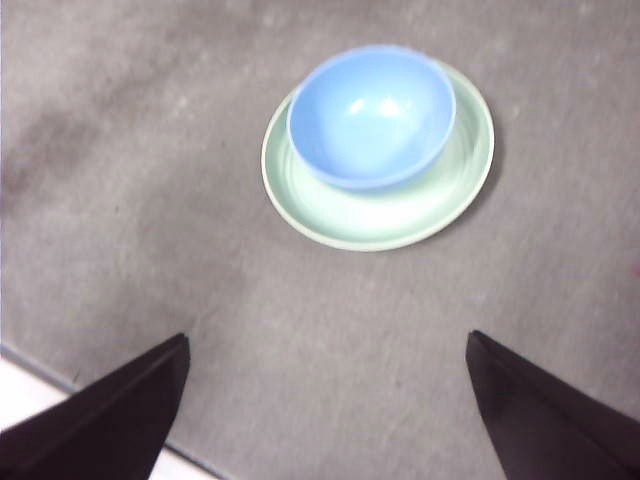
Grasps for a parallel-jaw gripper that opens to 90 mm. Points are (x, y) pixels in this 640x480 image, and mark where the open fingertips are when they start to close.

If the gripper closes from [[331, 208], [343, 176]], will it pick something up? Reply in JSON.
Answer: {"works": true}

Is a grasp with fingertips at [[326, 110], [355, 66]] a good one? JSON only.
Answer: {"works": false, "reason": "slips"}

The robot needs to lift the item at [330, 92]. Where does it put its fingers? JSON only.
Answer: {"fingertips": [[393, 172], [401, 213]]}

